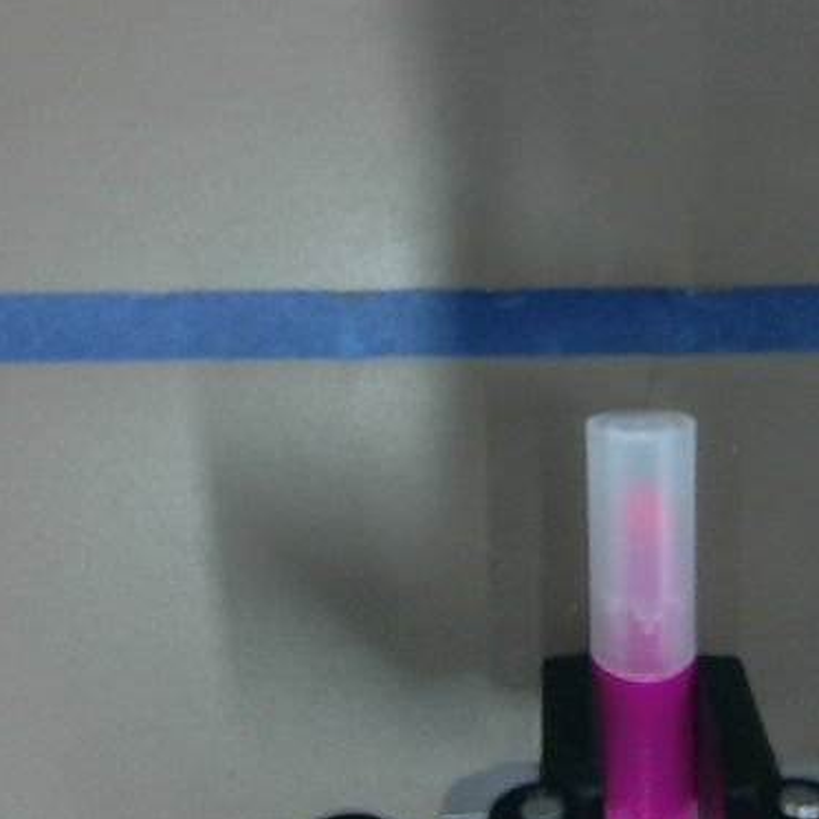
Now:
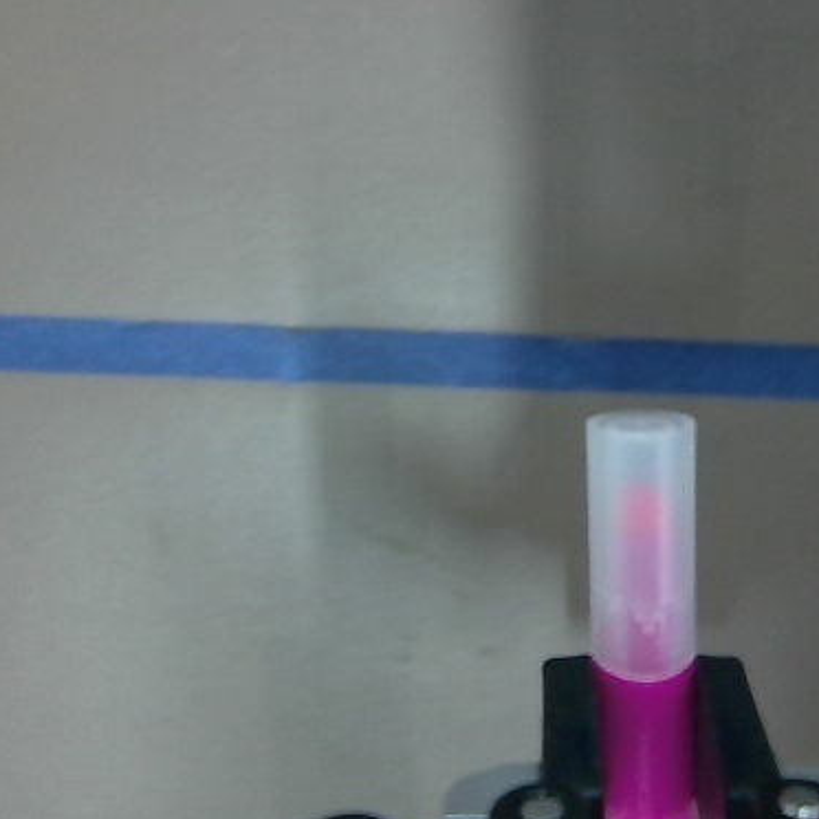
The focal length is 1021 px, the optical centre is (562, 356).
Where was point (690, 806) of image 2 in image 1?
on the gripper
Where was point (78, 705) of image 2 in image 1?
[384, 739]
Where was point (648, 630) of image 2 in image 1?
moved
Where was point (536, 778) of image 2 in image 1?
on the gripper
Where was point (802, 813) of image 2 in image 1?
on the gripper
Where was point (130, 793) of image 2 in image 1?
out of view
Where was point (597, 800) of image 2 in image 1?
on the gripper
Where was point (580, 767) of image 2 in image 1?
on the gripper
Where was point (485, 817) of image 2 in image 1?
on the gripper
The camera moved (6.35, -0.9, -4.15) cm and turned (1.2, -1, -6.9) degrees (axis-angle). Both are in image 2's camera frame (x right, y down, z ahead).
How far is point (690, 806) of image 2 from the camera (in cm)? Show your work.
Same point in image 1: it moves with the camera, so can't triangulate
Estimated depth ≈ 11.4 cm
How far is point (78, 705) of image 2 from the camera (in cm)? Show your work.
Same point in image 1: (384, 739)
Lens distortion: small
Without the rotation = (384, 739) rotated by (-1.2, 1, 6.9) degrees = (355, 739)
Shift in x = 355 - 78 = 277 px
Pixels from centre = 355 - 562 = -207 px
Depth = (focal length × move right - pixels from centre × move ahead) / shift = (1021 × 6.35 - (-207) × (-4.15)) / 277 = (6483.35 - 859.05) / 277 = 5624.3 / 277 = 20.3 cm
